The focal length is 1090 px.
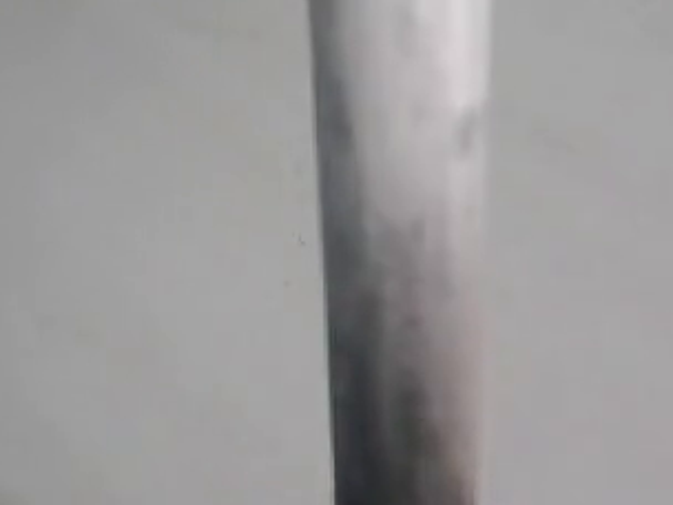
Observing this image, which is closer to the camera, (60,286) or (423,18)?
(423,18)

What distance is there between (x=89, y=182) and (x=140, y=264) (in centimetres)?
3.3

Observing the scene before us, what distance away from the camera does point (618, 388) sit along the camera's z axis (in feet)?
1.020

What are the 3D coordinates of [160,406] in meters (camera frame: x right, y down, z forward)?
(-0.060, 0.053, 0.374)

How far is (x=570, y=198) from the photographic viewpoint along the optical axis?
1.024 ft

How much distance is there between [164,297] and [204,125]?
59 mm

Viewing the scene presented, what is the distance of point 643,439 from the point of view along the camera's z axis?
1.014 ft

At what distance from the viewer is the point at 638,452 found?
310 mm

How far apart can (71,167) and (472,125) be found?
303 mm

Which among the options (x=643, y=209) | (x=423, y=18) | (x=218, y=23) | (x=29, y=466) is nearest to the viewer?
(x=423, y=18)

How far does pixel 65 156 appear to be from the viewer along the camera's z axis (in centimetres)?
37.8

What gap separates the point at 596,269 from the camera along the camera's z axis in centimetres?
31.1

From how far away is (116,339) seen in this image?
37.8cm

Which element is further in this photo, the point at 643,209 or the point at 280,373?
the point at 280,373

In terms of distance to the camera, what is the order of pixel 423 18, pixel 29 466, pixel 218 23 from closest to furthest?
1. pixel 423 18
2. pixel 218 23
3. pixel 29 466

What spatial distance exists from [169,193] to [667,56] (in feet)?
0.535

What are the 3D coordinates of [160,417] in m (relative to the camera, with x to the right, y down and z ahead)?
(-0.060, 0.057, 0.375)

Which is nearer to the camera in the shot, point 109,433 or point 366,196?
point 366,196

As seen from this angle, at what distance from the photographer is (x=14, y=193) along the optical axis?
38.8cm

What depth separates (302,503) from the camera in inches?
14.10

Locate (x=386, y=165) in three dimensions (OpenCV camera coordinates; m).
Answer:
(0.004, -0.007, 0.091)

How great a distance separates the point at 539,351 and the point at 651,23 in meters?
0.097

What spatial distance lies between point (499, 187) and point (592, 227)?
1.17 inches
